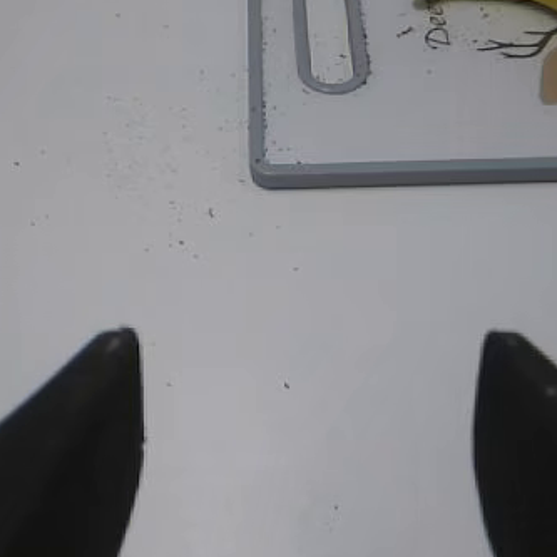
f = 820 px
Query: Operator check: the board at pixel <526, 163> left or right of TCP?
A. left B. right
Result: B. right
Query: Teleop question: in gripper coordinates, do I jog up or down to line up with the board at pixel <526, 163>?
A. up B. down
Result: B. down
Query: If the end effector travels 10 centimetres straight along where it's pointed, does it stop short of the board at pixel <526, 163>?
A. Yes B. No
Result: A. Yes
